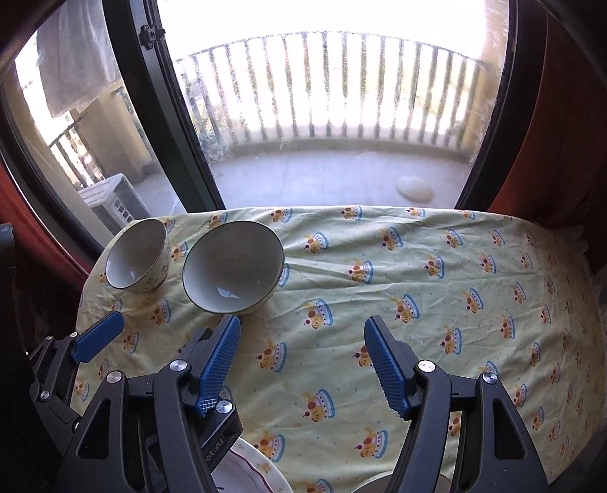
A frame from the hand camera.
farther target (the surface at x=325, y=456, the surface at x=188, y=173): The surface at x=188, y=173.
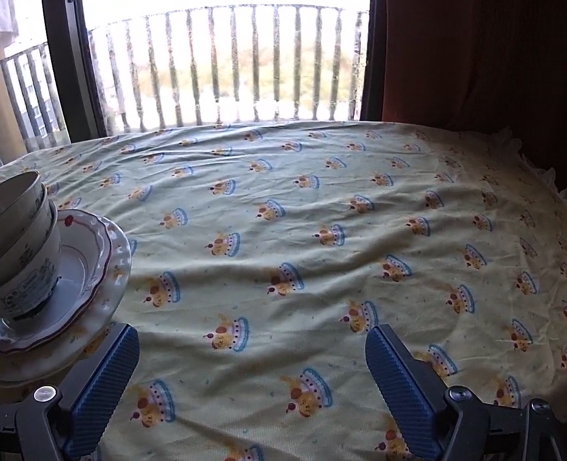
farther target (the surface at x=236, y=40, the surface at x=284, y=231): The surface at x=236, y=40.
